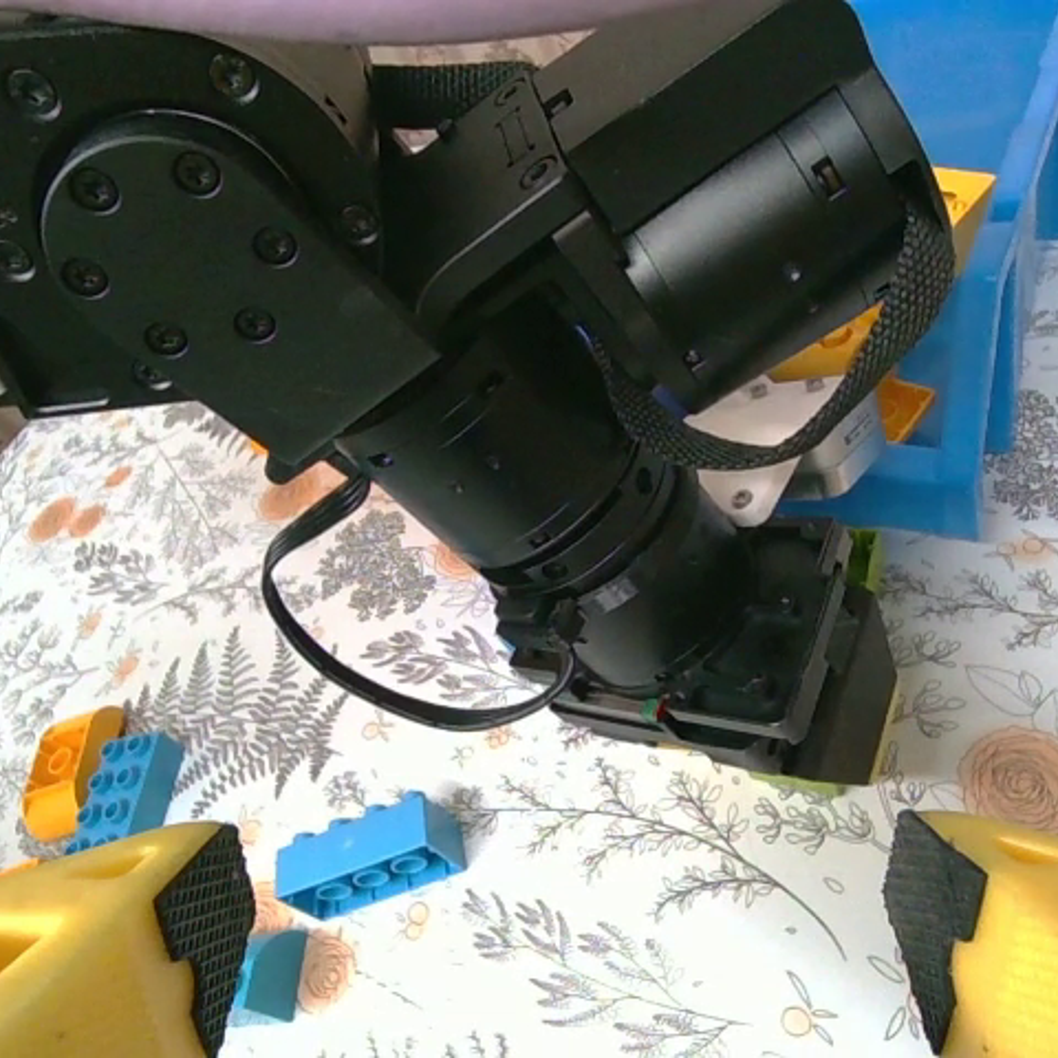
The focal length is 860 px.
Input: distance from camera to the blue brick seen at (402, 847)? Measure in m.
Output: Around 0.305m
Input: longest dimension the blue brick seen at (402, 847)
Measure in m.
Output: Around 0.070m
